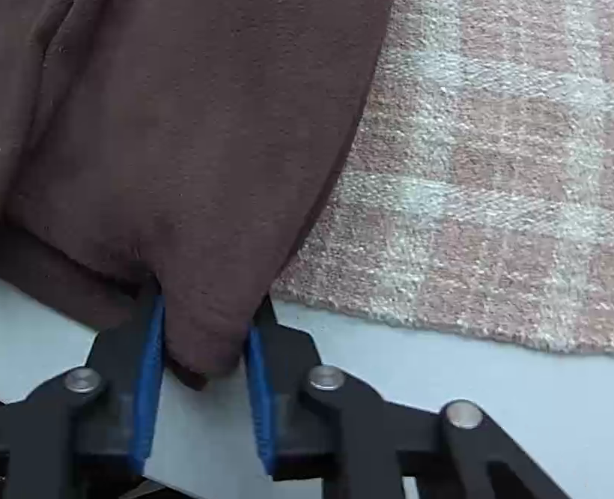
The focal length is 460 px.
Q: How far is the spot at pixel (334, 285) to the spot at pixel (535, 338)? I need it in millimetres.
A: It comes to 61 millimetres.
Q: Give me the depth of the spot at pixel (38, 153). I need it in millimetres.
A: About 137 millimetres.
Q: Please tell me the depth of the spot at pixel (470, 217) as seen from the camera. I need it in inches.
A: Depth: 4.9 inches.
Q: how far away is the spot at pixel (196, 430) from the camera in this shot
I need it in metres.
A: 0.133 metres from the camera.
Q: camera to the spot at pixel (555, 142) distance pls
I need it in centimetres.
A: Maybe 11.9 centimetres.
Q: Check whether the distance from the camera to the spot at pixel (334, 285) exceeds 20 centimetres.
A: no
